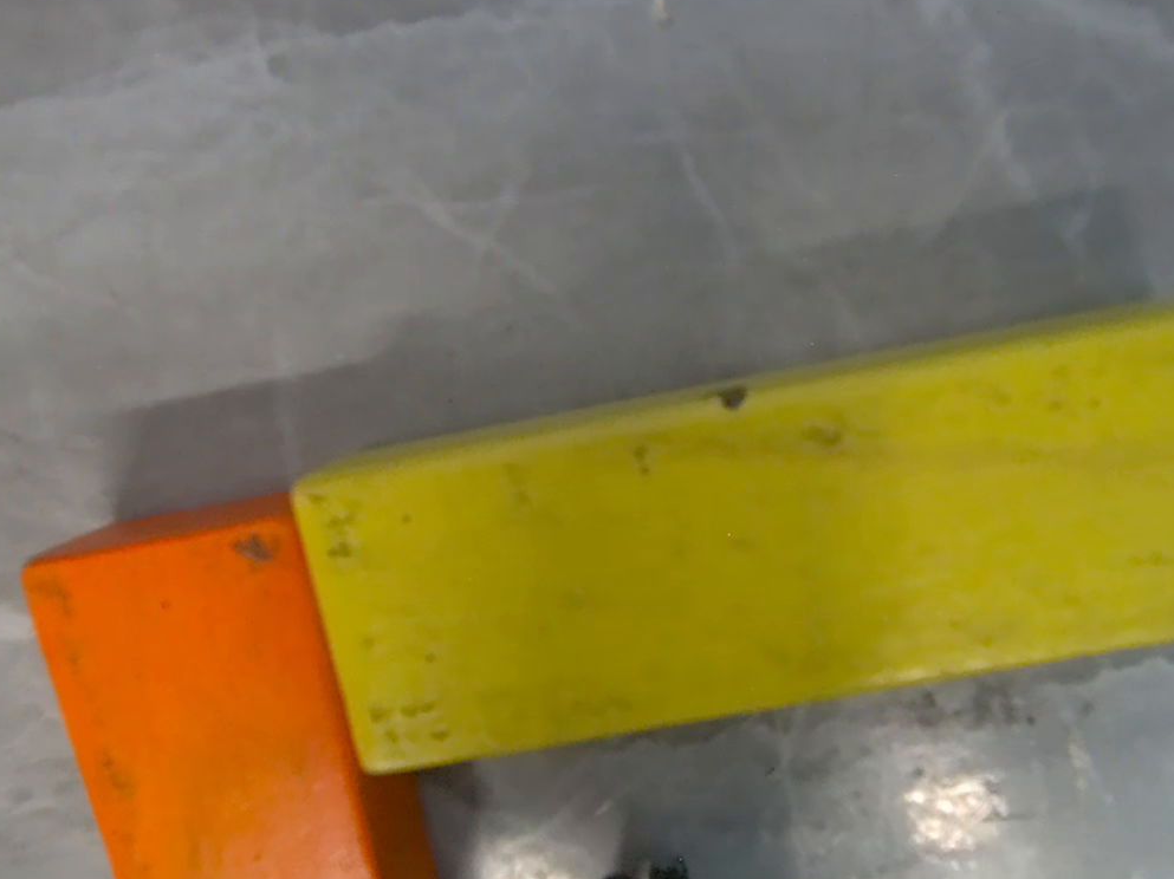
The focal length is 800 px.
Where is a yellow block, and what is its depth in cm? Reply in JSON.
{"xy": [973, 505], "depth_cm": 7.4}
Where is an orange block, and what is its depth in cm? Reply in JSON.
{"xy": [272, 859], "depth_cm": 8.4}
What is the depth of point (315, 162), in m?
0.084
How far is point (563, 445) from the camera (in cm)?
7.4
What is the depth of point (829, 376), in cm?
7.6
